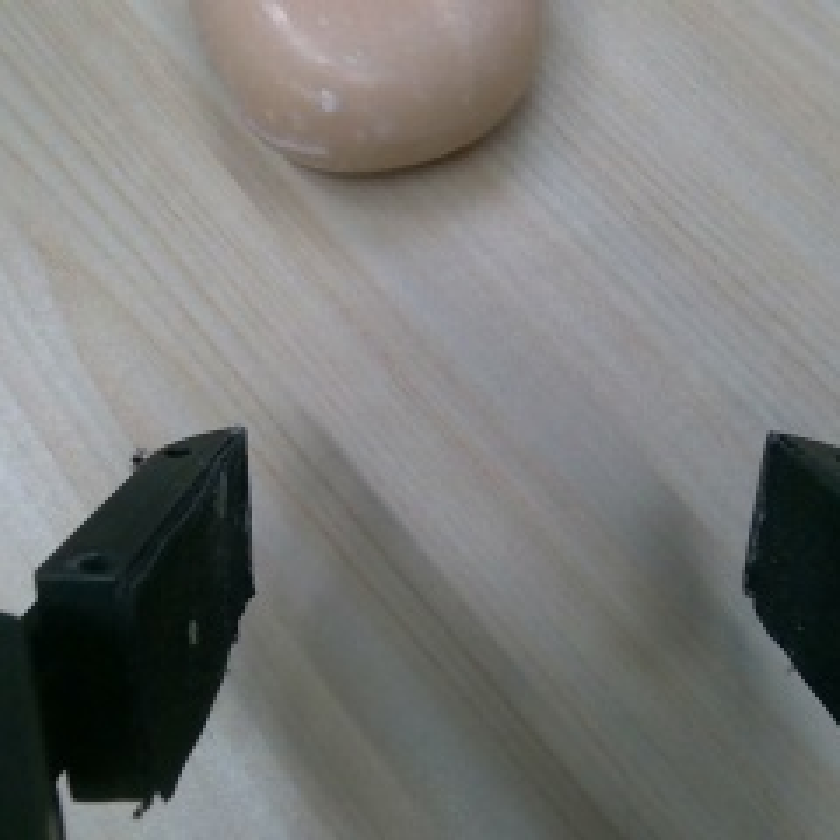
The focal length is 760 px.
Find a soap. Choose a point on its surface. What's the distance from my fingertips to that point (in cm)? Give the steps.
Where the fingertips would meet: pixel (486, 463), depth ≈ 11.2 cm
Soap: pixel (372, 82), depth ≈ 11.3 cm
Forward = object depth − fingertip depth = 11.3 − 11.2 = 0.1 cm
Right of the fingertips ≈ -1.7 cm
Down from the fingertips ≈ -5.7 cm
Total distance = √(forward² + right² + down²) = √(0.1² + (-1.7)² + (-5.7)²) = 5.9 cm
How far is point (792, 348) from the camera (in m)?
0.126
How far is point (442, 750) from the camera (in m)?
0.115
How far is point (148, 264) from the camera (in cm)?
13.0
